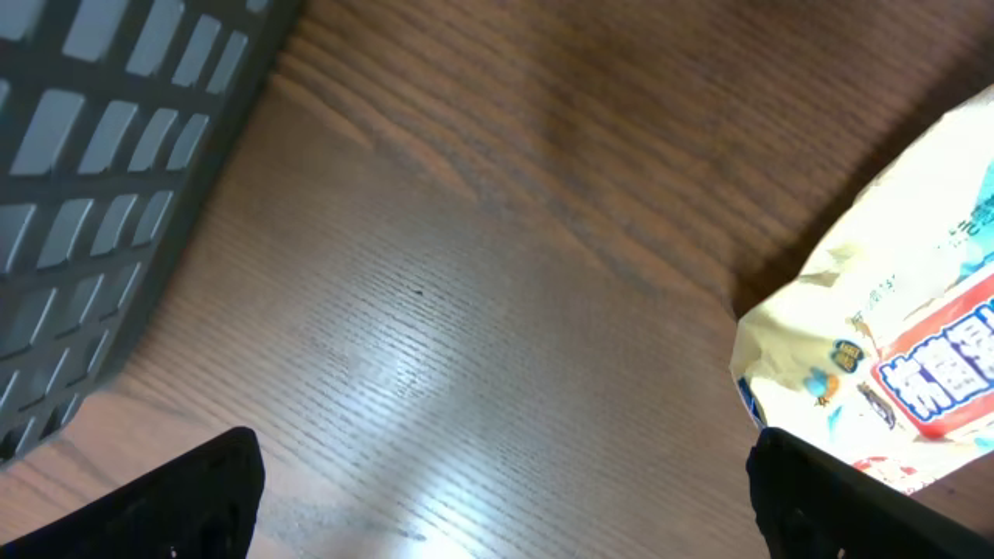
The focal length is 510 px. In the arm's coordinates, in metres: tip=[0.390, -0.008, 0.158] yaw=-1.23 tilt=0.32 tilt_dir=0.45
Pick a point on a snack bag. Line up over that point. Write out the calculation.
Snack bag: pixel (864, 350)
Where the gripper would land: (510, 302)
Gap right in the image ≈ 0.159 m
Gap up in the image ≈ -0.014 m
Image right, in the arm's axes = (cos(yaw), sin(yaw)) = (cos(-1.23), sin(-1.23)) = (0.334, -0.942)
Image up, in the arm's axes = (-sin(yaw), cos(yaw)) = (0.942, 0.334)
Move = gap right × image right + gap up × image up = 0.159 × (0.334, -0.942) + (-0.014) × (0.942, 0.334) = (0.040, -0.154) m
New position = tip + move = (0.390, -0.008) + (0.040, -0.154) = (0.430, -0.162) m
Length of the move = √(0.040² + (-0.154)²) = 0.159 m
Already lined up (within 0.02 m)? 0.159 ≥ 0.02, so no
